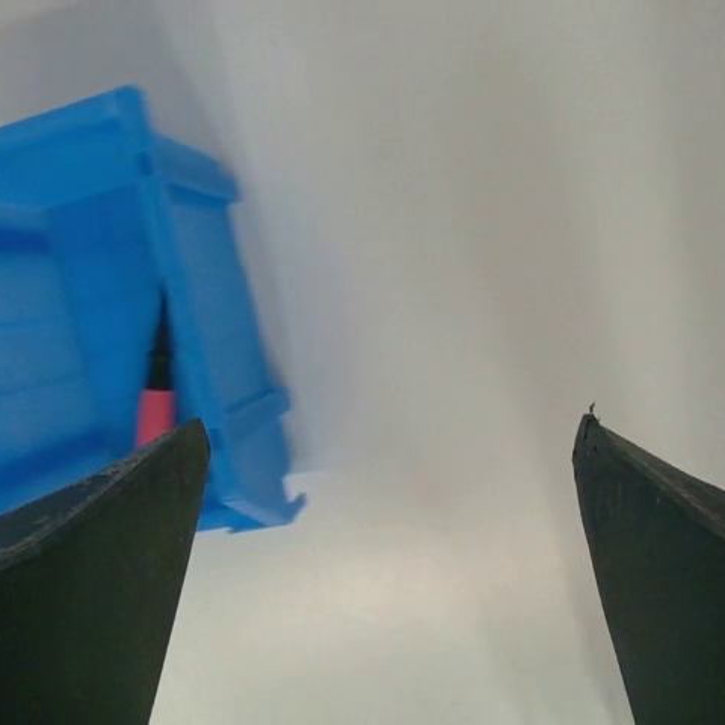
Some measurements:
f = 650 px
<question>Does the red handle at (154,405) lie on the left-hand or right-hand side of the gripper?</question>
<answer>It's left for the red handle at (154,405).</answer>
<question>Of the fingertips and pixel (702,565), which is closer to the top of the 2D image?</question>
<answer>The fingertips are closer to the top edge than pixel (702,565).</answer>
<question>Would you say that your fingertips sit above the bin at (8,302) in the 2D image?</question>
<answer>No.</answer>
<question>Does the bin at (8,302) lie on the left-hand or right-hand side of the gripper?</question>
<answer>It's left for the bin at (8,302).</answer>
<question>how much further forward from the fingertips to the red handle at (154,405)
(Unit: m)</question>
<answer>0.161m along the approach axis.</answer>
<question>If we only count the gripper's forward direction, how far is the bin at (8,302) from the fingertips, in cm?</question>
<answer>I'd say 18.9cm.</answer>
